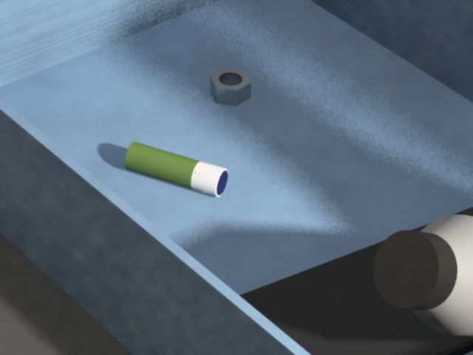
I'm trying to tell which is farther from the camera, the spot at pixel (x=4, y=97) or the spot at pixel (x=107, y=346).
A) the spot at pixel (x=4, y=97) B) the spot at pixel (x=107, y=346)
A
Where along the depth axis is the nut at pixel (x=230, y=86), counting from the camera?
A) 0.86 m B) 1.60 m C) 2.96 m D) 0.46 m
A
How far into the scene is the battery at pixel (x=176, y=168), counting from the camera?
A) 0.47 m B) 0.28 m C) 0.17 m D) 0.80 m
D
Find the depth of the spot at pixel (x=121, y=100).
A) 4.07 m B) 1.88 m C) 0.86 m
C
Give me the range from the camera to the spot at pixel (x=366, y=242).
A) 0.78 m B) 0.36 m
A
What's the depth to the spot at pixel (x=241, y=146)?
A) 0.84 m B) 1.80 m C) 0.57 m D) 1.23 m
A
